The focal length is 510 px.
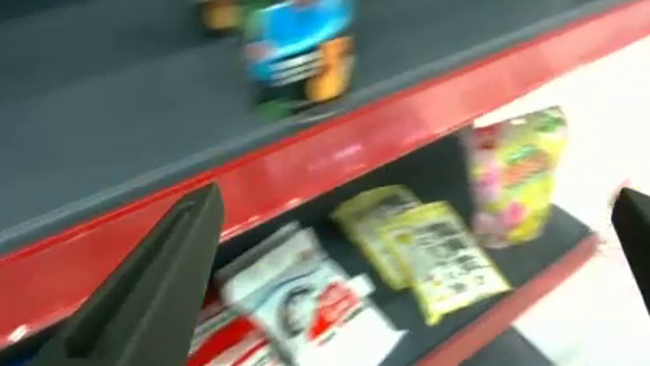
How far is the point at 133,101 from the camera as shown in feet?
1.20

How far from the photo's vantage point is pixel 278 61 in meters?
0.30

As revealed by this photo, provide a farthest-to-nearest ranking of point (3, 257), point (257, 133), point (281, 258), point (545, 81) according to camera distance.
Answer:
point (281, 258), point (545, 81), point (257, 133), point (3, 257)

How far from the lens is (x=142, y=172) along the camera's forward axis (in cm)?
29.8

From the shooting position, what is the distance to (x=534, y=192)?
28.24 inches

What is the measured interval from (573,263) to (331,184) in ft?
1.87

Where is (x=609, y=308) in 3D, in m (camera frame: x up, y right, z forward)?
(-0.299, 0.681, 1.131)

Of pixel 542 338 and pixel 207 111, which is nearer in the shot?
pixel 207 111

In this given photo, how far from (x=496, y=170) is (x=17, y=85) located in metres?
0.54

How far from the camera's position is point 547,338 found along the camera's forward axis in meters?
1.08

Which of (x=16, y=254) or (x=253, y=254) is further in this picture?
(x=253, y=254)

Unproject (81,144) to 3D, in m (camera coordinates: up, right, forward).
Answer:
(0.022, -0.146, 0.331)

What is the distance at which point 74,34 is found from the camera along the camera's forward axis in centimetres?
45.9

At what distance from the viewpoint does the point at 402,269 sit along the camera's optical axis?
0.71 m

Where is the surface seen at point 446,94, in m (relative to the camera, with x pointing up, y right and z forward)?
(0.062, 0.088, 0.362)

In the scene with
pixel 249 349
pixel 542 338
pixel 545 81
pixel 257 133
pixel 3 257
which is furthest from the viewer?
pixel 542 338

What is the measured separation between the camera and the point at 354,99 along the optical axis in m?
0.33

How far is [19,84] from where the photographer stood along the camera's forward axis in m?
0.40

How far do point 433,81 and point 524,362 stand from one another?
2.696 feet

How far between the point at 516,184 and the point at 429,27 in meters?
0.37

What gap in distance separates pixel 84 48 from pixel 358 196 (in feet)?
1.59

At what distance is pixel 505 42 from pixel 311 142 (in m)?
0.18
